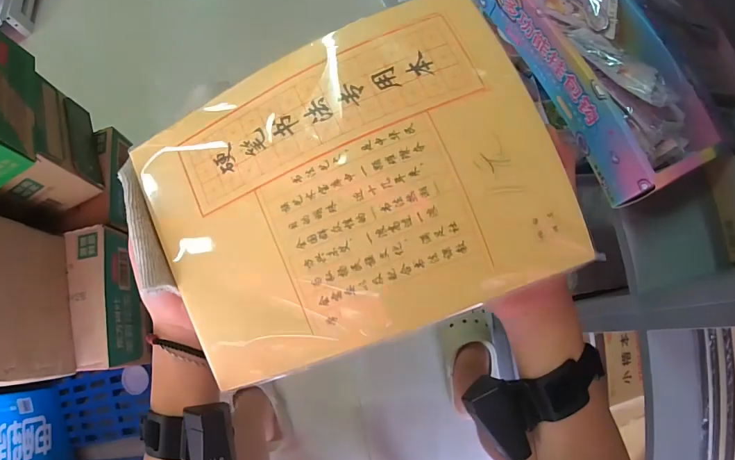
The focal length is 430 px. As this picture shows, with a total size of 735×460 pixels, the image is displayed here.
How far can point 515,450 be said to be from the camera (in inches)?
10.81

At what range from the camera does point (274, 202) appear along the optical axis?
25.5 centimetres

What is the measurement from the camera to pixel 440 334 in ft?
2.733

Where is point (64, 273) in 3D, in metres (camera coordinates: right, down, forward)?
(-0.484, 0.052, 0.562)

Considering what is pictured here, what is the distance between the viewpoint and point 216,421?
247 millimetres

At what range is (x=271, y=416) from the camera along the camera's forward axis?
755mm

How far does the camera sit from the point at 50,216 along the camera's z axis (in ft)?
1.858

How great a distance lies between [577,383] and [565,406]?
18mm

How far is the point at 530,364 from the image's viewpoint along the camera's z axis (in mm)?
277

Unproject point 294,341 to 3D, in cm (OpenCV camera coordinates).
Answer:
(-4.4, 6.8, 25.3)

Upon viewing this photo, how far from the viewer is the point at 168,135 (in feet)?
0.877

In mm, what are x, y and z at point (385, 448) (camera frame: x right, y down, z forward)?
(51, 450, 811)

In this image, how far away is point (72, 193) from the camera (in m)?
0.576
